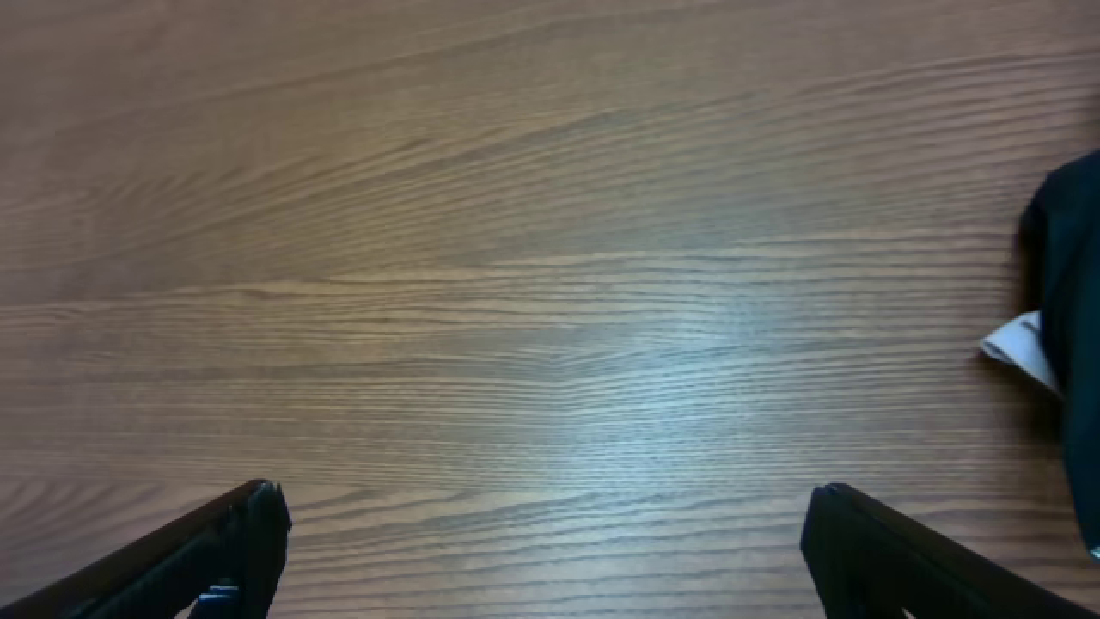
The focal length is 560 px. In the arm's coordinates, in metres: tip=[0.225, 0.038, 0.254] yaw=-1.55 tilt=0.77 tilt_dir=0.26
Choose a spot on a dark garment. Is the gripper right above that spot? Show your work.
Dark garment: at (1068, 258)
Going straight down, the gripper lands at: (642, 495)
Offset right in the image: about 0.219 m
Offset up in the image: about 0.113 m
Image right, in the arm's axes = (cos(yaw), sin(yaw)) = (cos(-1.55), sin(-1.55)) = (0.021, -1.000)
Image up, in the arm's axes = (-sin(yaw), cos(yaw)) = (1.000, 0.021)
Move = offset right * image right + offset up * image up = 0.219 * (0.021, -1.000) + 0.113 * (1.000, 0.021) = (0.118, -0.217) m
Target = tip + move = (0.225, 0.038) + (0.118, -0.217) = (0.343, -0.179) m
Length of the move = sqrt(0.118^2 + (-0.217)^2) = 0.247 m
Lined up (within 0.02 m)? 0.247 >= 0.02, so no
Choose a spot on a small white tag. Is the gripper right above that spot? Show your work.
Small white tag: at (1023, 351)
Going straight down, the gripper lands at: (642, 495)
Offset right in the image: about 0.198 m
Offset up in the image: about 0.071 m
Image right, in the arm's axes = (cos(yaw), sin(yaw)) = (cos(-1.55), sin(-1.55)) = (0.021, -1.000)
Image up, in the arm's axes = (-sin(yaw), cos(yaw)) = (1.000, 0.021)
Move = offset right * image right + offset up * image up = 0.198 * (0.021, -1.000) + 0.071 * (1.000, 0.021) = (0.075, -0.197) m
Target = tip + move = (0.225, 0.038) + (0.075, -0.197) = (0.300, -0.159) m
Length of the move = sqrt(0.075^2 + (-0.197)^2) = 0.211 m
Lined up (within 0.02 m)? 0.211 >= 0.02, so no
